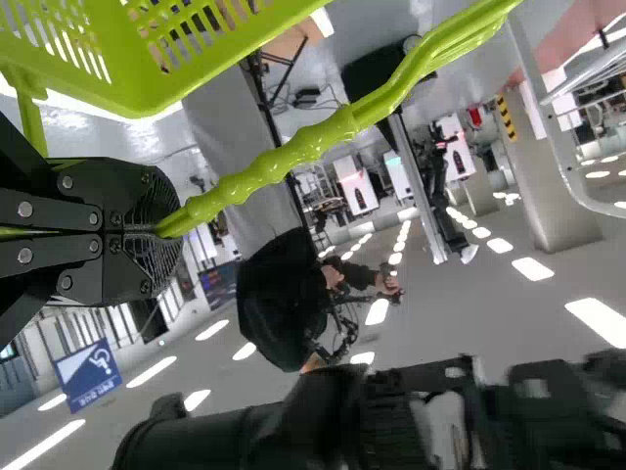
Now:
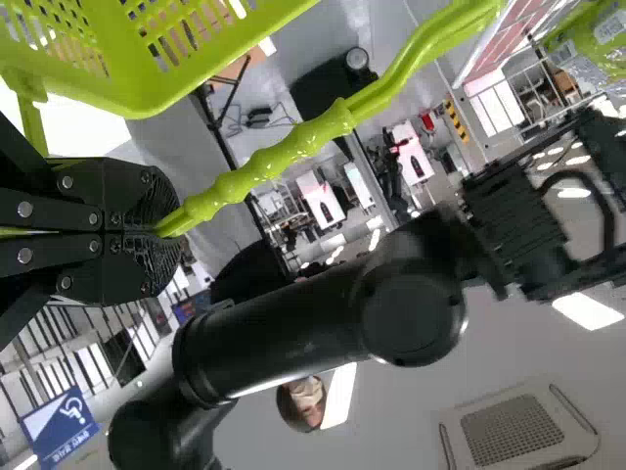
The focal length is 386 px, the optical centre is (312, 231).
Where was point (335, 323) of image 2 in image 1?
moved
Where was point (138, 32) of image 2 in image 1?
moved
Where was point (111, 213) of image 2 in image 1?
on the gripper
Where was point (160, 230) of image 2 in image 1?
on the gripper
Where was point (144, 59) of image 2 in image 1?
moved
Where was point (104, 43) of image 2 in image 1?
moved
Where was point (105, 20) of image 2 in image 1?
moved
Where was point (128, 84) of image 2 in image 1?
moved
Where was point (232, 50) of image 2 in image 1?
moved
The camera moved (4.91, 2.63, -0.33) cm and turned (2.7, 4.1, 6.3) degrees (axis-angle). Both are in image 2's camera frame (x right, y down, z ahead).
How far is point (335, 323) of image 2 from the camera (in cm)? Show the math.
Same point in image 1: it moved, so can't triangulate
Depth ≈ 26.7 cm
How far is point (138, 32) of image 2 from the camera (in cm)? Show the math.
Same point in image 1: it moved, so can't triangulate
Depth ≈ 32.6 cm
